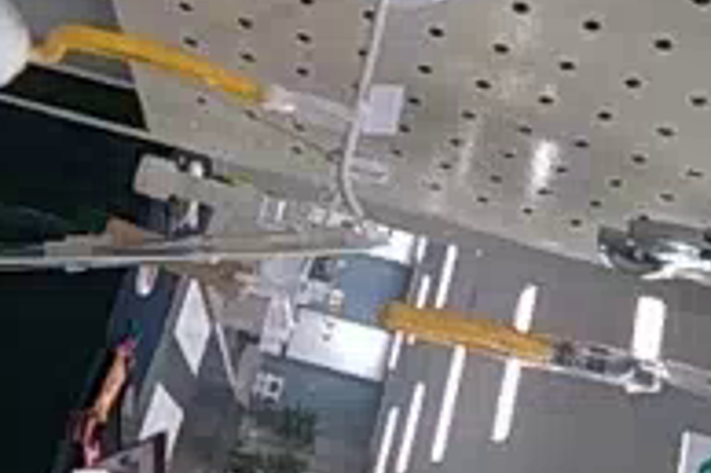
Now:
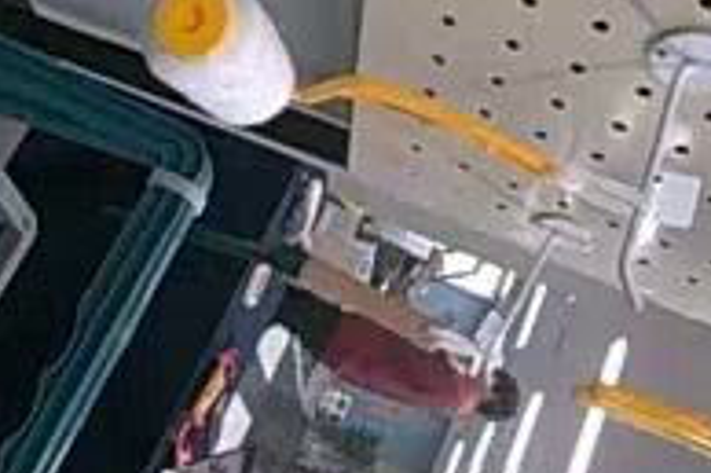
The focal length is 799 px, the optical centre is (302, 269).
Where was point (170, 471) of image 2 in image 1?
[80, 471]
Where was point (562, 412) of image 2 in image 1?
[482, 363]
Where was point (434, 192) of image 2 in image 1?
[233, 145]
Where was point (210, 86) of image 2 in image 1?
out of view
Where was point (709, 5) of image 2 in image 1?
out of view
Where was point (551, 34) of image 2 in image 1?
out of view
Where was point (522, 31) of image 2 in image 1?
out of view
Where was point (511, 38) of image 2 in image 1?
out of view
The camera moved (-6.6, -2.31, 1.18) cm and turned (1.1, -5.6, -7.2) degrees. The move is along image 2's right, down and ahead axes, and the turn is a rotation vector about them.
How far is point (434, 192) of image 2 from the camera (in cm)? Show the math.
Same point in image 1: (233, 145)
Lens distortion: small
With the camera's turn undone = (233, 145) rotated by (-1.1, 5.6, 7.2) degrees = (326, 158)
Shift in x = 326 - 434 = -108 px
Pixels from centre = 326 - 302 = 24 px
Depth = (focal length * move right - pixels from centre * move ahead) / shift = (799 * (-6.6) - 24 * 1.18) / (-108) = (-5273.4 - 28.32) / (-108) = -5301.72 / (-108) = 49.1 cm
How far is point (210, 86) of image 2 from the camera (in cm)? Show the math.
Same point in image 1: out of view, so can't triangulate
Estimated depth ~ 27.7 cm
